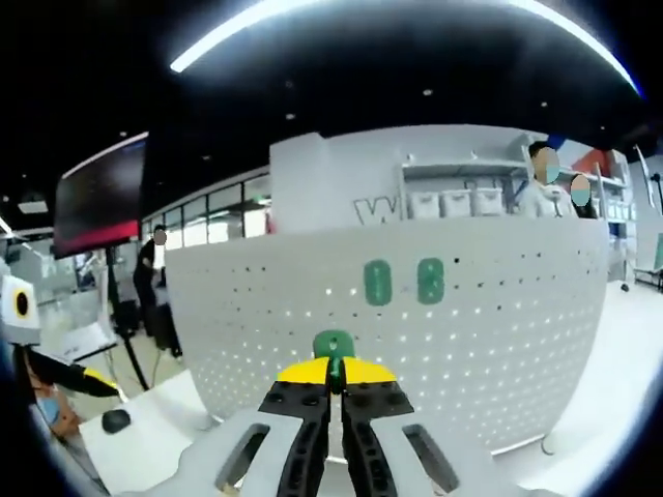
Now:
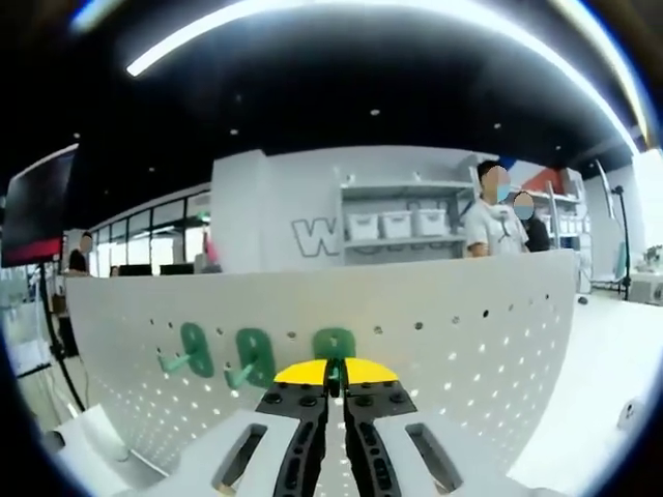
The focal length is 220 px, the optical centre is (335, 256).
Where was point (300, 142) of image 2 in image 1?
[356, 123]
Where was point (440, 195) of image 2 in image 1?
[496, 174]
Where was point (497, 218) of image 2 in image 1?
[550, 199]
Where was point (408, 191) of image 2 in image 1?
[465, 169]
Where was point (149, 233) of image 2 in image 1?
[205, 218]
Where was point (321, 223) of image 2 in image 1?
[383, 202]
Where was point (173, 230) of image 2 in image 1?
[229, 214]
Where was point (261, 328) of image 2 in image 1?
[436, 257]
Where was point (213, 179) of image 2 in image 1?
[272, 162]
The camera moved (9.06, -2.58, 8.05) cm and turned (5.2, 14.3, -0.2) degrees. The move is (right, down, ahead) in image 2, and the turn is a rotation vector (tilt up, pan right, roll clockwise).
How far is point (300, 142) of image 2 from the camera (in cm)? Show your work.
In image 1: (356, 123)
Lens distortion: too large to triangulate
Estimated depth ≈ 258.1 cm
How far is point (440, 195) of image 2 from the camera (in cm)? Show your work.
In image 1: (496, 174)
Lens distortion: too large to triangulate
Estimated depth ≈ 235.2 cm
